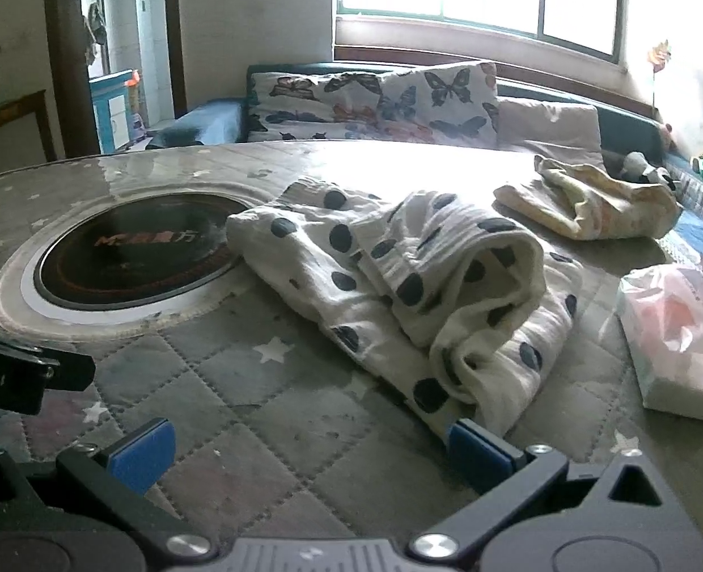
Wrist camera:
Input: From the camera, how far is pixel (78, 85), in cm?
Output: Roughly 198.7 cm.
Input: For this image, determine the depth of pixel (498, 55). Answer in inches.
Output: I'd say 91.4 in.
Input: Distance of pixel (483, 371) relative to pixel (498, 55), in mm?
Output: I get 2767 mm.
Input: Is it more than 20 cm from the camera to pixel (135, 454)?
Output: No
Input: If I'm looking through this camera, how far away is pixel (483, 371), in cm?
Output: The camera is 20.0 cm from pixel (483, 371).
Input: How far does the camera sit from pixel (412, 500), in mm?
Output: Roughly 176 mm.
